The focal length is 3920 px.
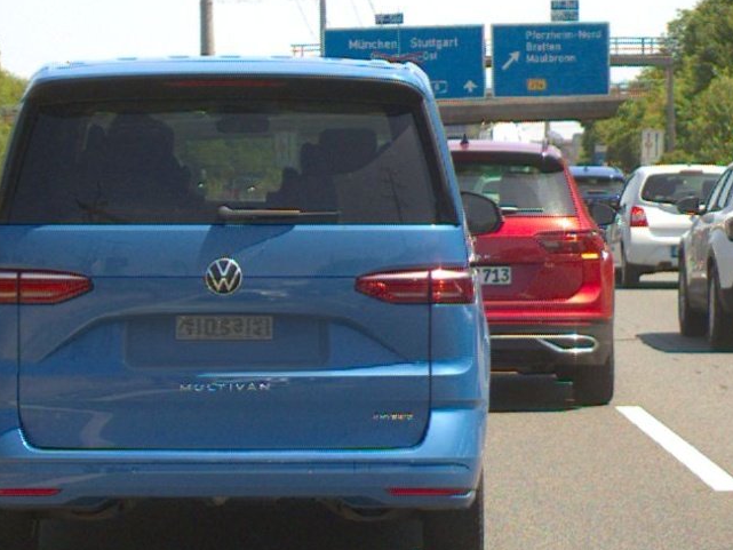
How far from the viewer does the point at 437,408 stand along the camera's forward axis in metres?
13.7

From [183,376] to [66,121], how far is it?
1003mm

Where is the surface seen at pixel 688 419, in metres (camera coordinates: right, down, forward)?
(1.85, 0.82, 22.52)

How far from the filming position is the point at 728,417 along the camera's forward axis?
2304cm

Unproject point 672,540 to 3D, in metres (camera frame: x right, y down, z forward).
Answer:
(1.22, 1.05, 15.67)

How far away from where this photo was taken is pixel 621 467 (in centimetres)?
1922

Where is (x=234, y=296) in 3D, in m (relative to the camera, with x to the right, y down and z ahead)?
(-0.46, 0.07, 13.67)

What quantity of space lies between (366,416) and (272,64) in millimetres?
1418

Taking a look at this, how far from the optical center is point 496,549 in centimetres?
1408

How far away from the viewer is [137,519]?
14.3 meters

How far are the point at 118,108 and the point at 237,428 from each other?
4.02 feet

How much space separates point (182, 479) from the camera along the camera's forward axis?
13554 mm

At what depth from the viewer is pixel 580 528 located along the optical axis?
1614cm

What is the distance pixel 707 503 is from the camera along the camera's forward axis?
56.2 feet

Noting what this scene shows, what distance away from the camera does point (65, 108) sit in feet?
45.7
